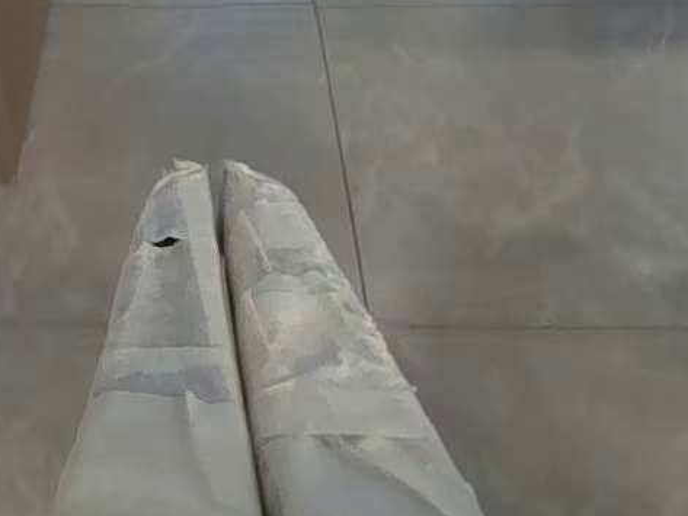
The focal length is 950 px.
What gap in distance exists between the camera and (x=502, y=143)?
1.261m

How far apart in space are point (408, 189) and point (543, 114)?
0.244 m

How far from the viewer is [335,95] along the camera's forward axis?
129.4 centimetres

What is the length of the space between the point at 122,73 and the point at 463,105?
453mm

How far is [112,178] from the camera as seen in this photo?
1.125m

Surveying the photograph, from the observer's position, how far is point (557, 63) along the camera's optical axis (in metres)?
1.395

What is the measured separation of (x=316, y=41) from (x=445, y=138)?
0.261 m

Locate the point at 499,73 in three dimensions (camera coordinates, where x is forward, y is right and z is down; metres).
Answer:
(1.364, 0.201, -0.249)

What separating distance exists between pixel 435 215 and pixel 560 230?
0.453 feet

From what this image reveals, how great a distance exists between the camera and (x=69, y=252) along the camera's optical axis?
40.56 inches

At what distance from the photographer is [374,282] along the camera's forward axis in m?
1.059

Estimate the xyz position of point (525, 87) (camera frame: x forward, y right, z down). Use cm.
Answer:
(134.8, 23.2, -22.5)

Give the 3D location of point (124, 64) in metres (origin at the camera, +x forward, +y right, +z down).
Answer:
(1.293, -0.303, -0.267)

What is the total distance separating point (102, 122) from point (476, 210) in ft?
1.543

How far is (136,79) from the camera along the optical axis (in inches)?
49.93

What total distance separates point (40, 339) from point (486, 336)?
45.7 centimetres

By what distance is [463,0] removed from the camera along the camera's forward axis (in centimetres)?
149.3

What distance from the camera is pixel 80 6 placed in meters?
1.383
